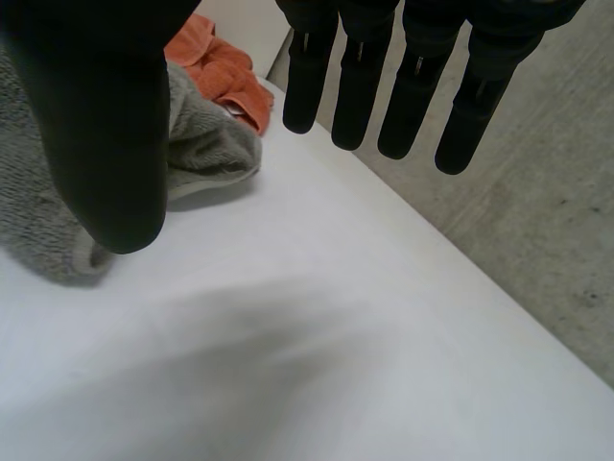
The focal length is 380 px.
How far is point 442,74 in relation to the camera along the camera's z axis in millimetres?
642

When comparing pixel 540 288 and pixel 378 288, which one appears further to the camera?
pixel 540 288

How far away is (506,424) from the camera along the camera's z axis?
0.984ft

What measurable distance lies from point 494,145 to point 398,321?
0.394 meters

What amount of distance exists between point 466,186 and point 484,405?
398 mm

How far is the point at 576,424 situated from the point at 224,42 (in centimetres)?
74.5

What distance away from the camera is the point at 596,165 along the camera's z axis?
0.507 metres

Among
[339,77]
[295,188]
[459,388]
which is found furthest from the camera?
[339,77]

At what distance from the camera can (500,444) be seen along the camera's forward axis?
0.278 metres

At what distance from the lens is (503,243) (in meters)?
0.584

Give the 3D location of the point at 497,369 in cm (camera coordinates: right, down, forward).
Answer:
(19.0, 13.9, 36.7)

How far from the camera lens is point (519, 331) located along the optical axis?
479mm

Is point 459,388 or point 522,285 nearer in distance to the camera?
point 459,388

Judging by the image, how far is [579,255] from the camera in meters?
0.520

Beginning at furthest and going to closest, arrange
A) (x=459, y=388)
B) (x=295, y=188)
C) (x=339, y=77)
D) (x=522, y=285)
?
(x=339, y=77) → (x=522, y=285) → (x=295, y=188) → (x=459, y=388)

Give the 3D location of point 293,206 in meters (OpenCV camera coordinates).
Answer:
(-0.012, -0.023, 0.413)

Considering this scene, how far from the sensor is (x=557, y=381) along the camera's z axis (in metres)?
0.420

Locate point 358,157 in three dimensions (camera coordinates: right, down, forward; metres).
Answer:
(0.108, -0.139, 0.751)

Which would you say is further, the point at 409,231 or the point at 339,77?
the point at 339,77

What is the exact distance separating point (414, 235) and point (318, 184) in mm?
170

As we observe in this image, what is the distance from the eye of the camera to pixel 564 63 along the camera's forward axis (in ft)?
1.737

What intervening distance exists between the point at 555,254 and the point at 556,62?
0.274 m

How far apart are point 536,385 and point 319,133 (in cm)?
53.5
